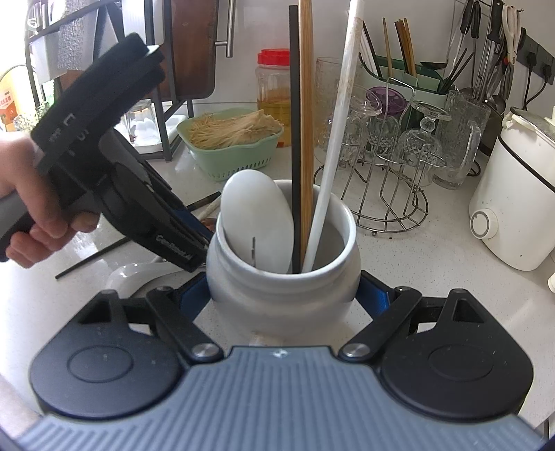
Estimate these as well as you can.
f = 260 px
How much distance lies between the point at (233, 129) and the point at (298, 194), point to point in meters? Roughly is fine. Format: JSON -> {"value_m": 0.23}
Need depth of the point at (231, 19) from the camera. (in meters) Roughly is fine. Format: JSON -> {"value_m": 0.34}
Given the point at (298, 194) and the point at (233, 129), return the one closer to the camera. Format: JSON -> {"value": "point at (298, 194)"}
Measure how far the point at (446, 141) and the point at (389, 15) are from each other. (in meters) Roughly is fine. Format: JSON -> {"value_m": 0.29}
